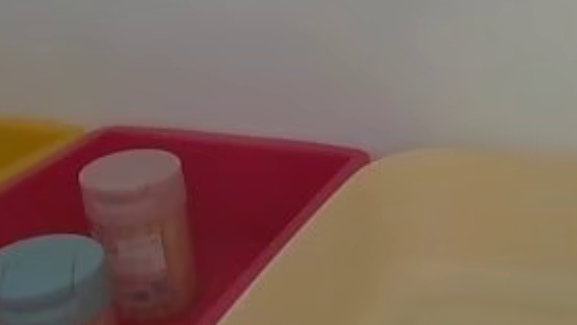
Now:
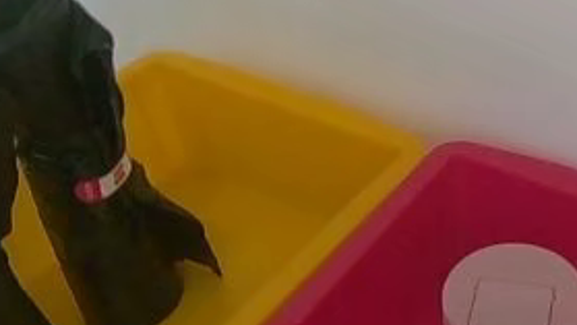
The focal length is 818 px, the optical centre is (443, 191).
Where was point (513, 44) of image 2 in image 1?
[139, 44]
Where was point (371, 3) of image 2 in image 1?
[39, 33]
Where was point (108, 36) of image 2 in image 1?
out of view
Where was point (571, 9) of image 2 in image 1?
[170, 10]
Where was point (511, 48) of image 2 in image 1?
[139, 48]
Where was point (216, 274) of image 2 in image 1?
out of view
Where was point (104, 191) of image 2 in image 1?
out of view
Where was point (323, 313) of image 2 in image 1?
out of view
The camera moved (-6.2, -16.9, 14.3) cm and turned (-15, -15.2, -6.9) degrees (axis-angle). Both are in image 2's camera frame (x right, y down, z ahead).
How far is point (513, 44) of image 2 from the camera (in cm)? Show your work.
In image 1: (139, 44)
Lens distortion: small
Without the rotation = (139, 44) rotated by (15, 15.2, 6.9) degrees = (387, -203)
Parallax in y = -203 - 44 = -247 px
Pixels from centre = -203 - 191 = -394 px
Depth = (focal length * move down - pixels from centre * move ahead) / parallax = (818 * (-16.9) - (-394) * 14.3) / (-247) = (-13824.2 - (-5634.2)) / (-247) = -8190 / (-247) = 33.2 cm
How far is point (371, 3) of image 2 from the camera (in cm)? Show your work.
In image 1: (39, 33)
Lens distortion: small
Without the rotation = (39, 33) rotated by (15, 15.2, 6.9) degrees = (293, -218)
Parallax in y = -218 - 3 = -221 px
Pixels from centre = -218 - 191 = -409 px
Depth = (focal length * move down - pixels from centre * move ahead) / parallax = (818 * (-16.9) - (-409) * 14.3) / (-221) = (-13824.2 - (-5848.7)) / (-221) = -7975.5 / (-221) = 36.1 cm
